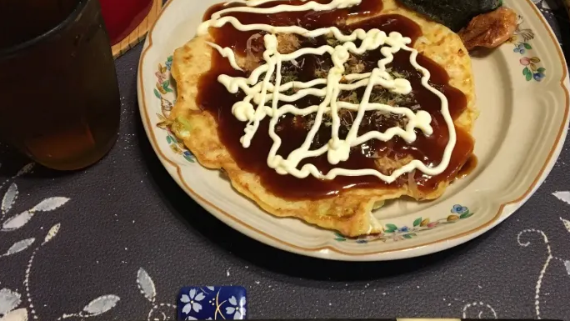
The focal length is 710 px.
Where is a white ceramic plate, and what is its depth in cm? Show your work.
Position in the image: (501, 98)
Edges: (154, 28), (554, 158)
Span in the image = √((554 − 154)² + (158 − 28)²) = 421 px
Real span ≈ 22.9 cm
Distance from the camera = focal length × real span ÷ span in the image = 710 × 22.9 ÷ 421 = 38.6 cm
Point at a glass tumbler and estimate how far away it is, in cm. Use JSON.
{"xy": [24, 40], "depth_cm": 33.9}
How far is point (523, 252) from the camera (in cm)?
35.2
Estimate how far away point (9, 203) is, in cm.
37.4
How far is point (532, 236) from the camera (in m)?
0.36
